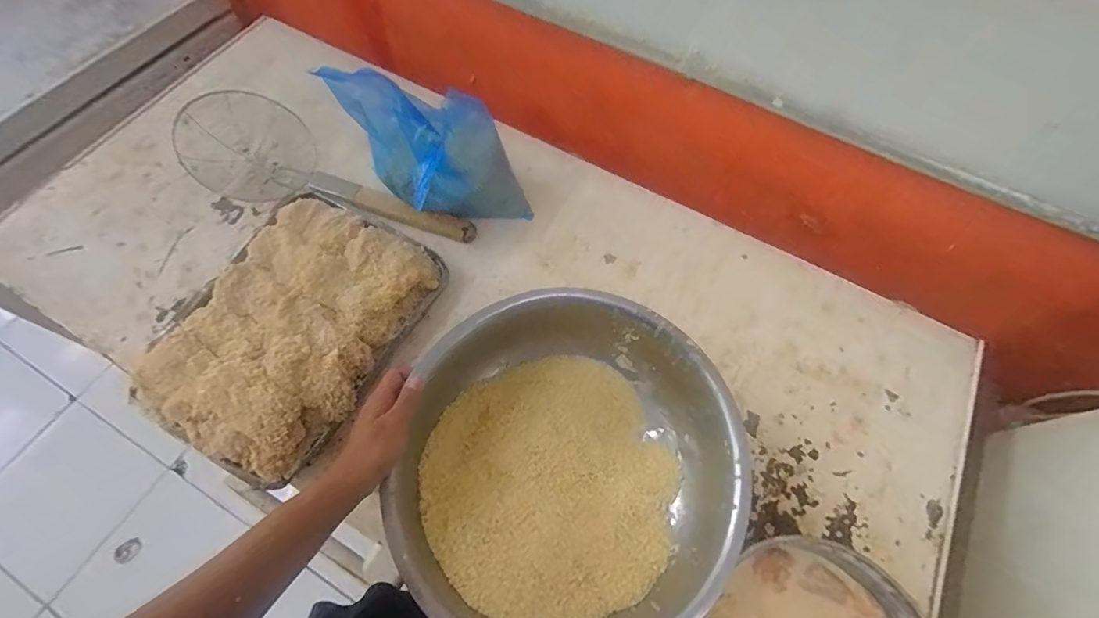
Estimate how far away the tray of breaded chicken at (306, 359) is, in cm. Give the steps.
Opposite edges: (388, 226), (193, 447)
Real size: about 39.6 cm
Apparent size = sqrt((388 - 193)^2 + (447 - 226)^2) = 295 px
Focal length: about 470 px
Distance = focal length * real size / apparent size = 470 * 39.6 / 295 = 63.1 cm
